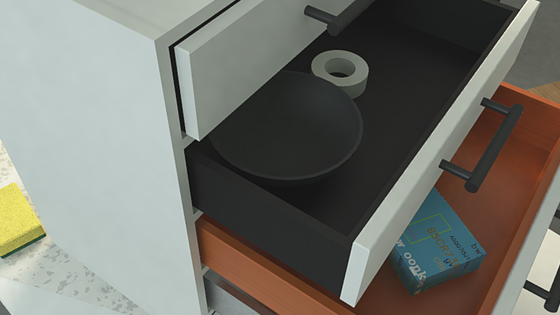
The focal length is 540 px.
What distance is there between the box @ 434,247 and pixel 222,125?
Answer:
It comes to 22.5 cm.
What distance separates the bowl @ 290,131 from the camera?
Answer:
I'd say 50.2 cm.
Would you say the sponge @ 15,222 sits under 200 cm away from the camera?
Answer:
Yes.
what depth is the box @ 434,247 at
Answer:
49.7 cm, roughly.
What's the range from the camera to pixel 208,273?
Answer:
53.7 cm or so.
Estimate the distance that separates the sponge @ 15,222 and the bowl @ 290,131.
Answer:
Estimated: 44.7 cm.
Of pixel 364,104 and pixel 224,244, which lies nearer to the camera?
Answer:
Going with pixel 224,244.
